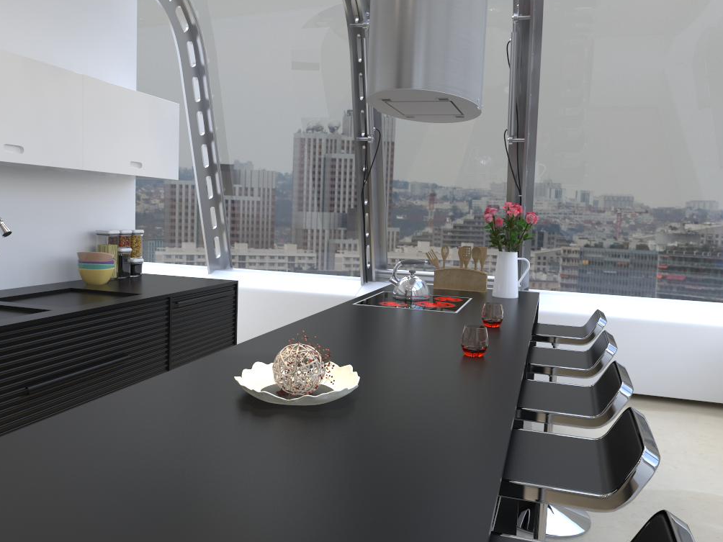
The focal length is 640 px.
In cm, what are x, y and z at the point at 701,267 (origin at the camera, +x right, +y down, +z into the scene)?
(271, -3, 506)

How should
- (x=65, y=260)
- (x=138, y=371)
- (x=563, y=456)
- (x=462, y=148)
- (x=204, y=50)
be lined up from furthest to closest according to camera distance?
(x=204, y=50) > (x=462, y=148) > (x=65, y=260) > (x=138, y=371) > (x=563, y=456)

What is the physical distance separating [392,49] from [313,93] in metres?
2.57

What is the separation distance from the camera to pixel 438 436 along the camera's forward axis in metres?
1.44

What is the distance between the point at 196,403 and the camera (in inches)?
63.3

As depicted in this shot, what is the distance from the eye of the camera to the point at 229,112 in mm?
5788

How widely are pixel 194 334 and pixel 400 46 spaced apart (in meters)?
2.05

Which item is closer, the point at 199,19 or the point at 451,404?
the point at 451,404

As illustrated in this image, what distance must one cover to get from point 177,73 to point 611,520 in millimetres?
4987

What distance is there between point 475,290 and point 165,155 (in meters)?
2.24

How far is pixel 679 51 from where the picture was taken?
180 inches

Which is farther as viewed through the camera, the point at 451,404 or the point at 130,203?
the point at 130,203

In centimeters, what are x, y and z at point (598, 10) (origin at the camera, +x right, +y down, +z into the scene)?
(171, -188, 461)

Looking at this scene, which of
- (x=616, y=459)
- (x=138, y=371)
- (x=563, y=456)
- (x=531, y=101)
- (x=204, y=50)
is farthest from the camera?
(x=204, y=50)

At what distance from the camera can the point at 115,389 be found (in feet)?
10.4

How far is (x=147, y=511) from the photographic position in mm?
1034

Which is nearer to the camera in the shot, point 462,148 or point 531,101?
point 531,101

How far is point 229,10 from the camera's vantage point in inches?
210

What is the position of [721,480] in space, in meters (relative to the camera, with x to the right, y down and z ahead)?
(1.92, 1.12, 3.41)

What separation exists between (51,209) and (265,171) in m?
2.39

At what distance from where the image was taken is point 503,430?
1497 mm

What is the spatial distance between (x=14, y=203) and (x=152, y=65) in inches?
110

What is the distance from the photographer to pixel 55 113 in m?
3.30
